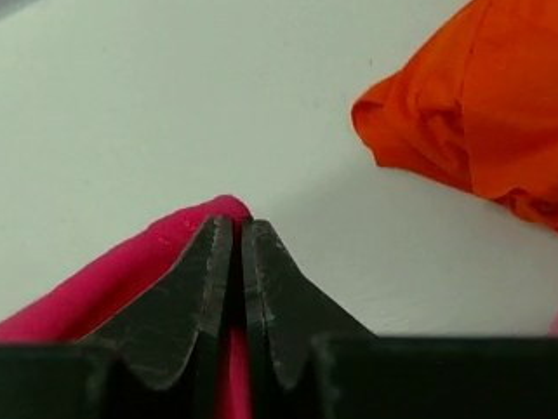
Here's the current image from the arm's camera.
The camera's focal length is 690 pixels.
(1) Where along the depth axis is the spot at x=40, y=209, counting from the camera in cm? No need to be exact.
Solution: 61 cm.
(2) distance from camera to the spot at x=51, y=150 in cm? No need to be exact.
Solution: 62 cm.
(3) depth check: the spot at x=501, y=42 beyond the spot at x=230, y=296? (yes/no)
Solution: Yes.
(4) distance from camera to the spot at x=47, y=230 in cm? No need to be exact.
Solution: 60 cm.
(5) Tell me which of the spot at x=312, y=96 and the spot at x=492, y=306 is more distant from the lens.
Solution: The spot at x=312, y=96.
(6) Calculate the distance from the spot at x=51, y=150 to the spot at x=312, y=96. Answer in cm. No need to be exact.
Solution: 25 cm.
